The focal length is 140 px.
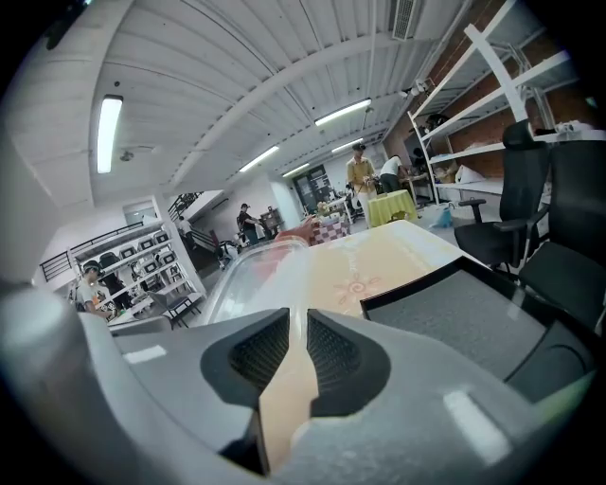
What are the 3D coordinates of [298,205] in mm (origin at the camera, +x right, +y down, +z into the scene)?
(-68, -1331, 5424)

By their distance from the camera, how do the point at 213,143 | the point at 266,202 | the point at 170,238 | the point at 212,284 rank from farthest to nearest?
the point at 266,202
the point at 212,284
the point at 170,238
the point at 213,143

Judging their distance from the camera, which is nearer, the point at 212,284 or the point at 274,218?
the point at 212,284

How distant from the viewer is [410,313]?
0.175 m

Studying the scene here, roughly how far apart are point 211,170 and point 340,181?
418.6 centimetres

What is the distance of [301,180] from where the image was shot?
5.134 metres

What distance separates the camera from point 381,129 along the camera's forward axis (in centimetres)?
398.5

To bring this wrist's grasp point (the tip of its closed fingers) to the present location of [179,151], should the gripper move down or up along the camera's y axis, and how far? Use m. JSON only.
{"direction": "up", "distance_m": 1.731}

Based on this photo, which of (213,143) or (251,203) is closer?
(213,143)

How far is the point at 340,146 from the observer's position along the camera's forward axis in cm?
443.7

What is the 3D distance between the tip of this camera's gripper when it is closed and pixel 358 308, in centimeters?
19.9

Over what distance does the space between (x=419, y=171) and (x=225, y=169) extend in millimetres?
5412

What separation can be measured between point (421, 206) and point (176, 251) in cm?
565.0

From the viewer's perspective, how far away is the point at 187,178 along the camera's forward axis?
3050 mm

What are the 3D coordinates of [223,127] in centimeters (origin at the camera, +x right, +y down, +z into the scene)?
(-125.3, -184.0, 182.8)

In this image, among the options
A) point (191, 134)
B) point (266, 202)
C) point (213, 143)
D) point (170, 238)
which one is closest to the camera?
point (191, 134)

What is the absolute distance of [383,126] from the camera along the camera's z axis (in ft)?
12.653

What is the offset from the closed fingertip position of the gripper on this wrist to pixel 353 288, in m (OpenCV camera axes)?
(0.129, 0.059, 0.202)

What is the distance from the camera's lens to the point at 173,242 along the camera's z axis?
2603 millimetres

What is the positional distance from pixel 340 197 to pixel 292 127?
2.584 m

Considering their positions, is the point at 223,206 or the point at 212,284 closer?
the point at 212,284

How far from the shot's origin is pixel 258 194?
4.815m

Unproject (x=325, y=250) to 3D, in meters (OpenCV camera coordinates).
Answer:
(0.106, 0.047, 0.607)

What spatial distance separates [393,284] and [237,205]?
18.292ft

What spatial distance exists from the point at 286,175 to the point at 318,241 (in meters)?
4.221

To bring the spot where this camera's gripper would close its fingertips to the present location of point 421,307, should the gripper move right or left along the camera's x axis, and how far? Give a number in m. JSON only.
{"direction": "right", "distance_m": 0.198}

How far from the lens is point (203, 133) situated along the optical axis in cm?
189.6
